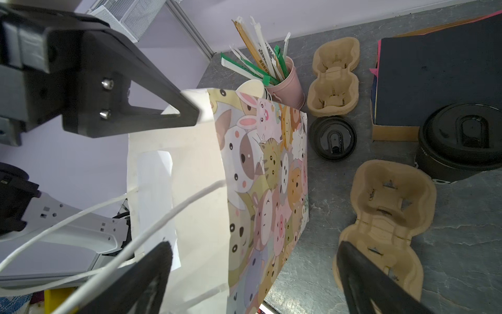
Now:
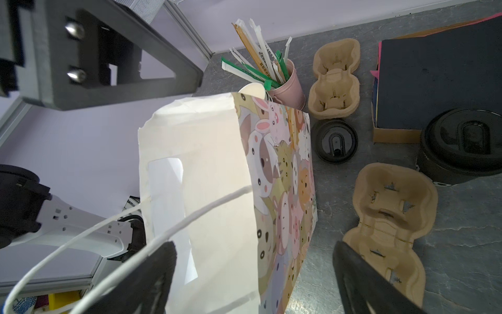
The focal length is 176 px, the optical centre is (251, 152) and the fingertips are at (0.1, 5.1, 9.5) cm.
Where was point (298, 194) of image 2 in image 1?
[287, 193]
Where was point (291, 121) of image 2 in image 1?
[284, 119]
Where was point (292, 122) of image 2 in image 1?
[286, 120]
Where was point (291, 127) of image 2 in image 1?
[284, 125]
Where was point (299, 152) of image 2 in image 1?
[292, 152]
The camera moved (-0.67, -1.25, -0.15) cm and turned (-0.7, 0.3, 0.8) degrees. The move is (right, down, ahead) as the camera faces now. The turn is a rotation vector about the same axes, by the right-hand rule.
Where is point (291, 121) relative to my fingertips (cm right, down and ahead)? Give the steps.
Same point in image 1: (284, 119)
Lens distortion: small, but non-square pixels can throw off triangulation
Estimated depth ≈ 21.2 cm
Right of the camera ≈ 4.7 cm
Down from the camera ≈ -3.5 cm
Offset = (right, down, depth) - fingertips = (4.7, -3.5, 21.2) - (0.1, 5.1, 9.5) = (4.6, -8.6, 11.7) cm
Between the fingers? no
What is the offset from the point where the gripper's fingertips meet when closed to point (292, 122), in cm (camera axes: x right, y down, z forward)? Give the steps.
Same point in image 1: (286, 120)
Lens distortion: small
Corrected for the turn = (286, 120) rotated by (0.7, -0.3, -0.8) degrees = (285, 117)
Shift in x = 285 - 292 = -7 px, too small to triangulate
Estimated depth ≈ 21.4 cm
Right of the camera ≈ 4.9 cm
Down from the camera ≈ -3.5 cm
Offset = (right, down, depth) - fingertips = (4.9, -3.5, 21.4) - (0.1, 5.1, 9.5) = (4.8, -8.6, 11.9) cm
Between the fingers? no
